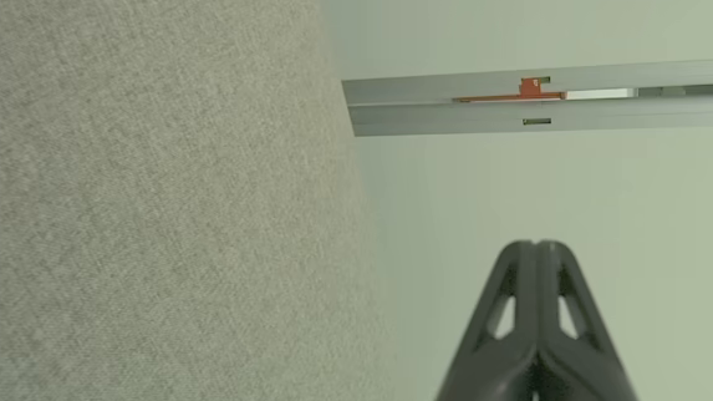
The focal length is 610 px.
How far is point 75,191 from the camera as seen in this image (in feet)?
0.688

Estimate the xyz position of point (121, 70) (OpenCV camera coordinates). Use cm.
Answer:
(-7.6, -4.4, 23.0)

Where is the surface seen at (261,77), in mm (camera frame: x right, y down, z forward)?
(-43, -60, 319)

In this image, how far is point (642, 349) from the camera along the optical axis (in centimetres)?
86.0

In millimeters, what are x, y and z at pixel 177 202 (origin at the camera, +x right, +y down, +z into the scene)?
(-65, 1, 253)

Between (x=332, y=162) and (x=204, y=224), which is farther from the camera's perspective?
(x=332, y=162)

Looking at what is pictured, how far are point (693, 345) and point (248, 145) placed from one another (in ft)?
2.669

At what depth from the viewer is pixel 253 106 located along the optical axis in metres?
0.307

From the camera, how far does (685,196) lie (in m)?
0.725

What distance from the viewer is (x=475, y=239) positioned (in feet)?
2.794

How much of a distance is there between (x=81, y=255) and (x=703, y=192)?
73.5 centimetres

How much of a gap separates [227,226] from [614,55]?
558 mm

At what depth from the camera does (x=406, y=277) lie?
0.916 metres

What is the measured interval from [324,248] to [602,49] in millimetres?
474

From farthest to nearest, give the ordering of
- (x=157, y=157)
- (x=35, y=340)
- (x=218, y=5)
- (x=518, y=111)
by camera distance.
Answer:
(x=518, y=111)
(x=218, y=5)
(x=157, y=157)
(x=35, y=340)

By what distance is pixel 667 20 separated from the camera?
632 millimetres

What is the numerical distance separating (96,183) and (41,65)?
0.038 m

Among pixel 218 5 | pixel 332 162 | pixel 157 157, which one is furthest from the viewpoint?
pixel 332 162

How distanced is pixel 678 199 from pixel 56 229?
2.405ft

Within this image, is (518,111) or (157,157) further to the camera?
(518,111)

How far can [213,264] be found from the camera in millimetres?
270

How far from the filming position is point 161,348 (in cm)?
24.0

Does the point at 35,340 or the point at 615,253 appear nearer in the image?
the point at 35,340
